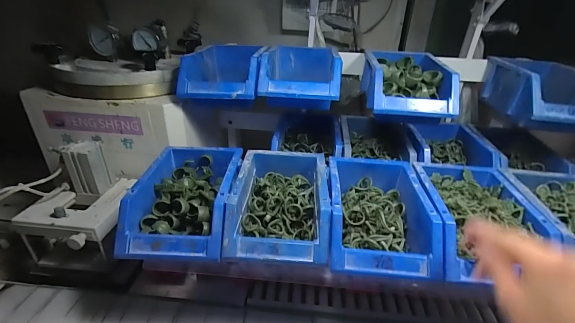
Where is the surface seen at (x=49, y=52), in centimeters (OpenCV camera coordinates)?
(-38.9, -17.9, 47.7)

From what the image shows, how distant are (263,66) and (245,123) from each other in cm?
23.1

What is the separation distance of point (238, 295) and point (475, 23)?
0.618 m

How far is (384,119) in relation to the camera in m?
0.616

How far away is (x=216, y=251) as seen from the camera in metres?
0.336

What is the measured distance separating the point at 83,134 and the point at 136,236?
25.9cm

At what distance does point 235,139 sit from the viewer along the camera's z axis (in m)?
0.669

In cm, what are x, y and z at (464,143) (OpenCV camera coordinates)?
(34.6, -3.5, 56.9)

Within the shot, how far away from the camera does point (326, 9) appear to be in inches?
28.33

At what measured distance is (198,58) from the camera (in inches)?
19.52

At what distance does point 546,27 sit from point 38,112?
158.4cm

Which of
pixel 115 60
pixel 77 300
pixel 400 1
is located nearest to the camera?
pixel 77 300

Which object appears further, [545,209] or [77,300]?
[77,300]

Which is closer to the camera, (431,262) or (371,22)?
(431,262)

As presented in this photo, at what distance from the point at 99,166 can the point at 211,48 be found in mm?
285

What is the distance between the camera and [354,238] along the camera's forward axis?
1.199ft

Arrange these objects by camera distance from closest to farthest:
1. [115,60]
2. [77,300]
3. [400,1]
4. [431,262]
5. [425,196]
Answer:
[431,262] < [425,196] < [77,300] < [115,60] < [400,1]

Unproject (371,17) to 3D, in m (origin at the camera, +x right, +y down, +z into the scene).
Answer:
(0.225, -0.384, 0.779)

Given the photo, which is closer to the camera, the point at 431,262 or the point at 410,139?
the point at 431,262

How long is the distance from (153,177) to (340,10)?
24.31 inches

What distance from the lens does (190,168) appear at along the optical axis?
0.458 meters

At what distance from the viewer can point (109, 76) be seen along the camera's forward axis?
1.445ft

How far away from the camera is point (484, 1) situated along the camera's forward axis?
1.643 feet
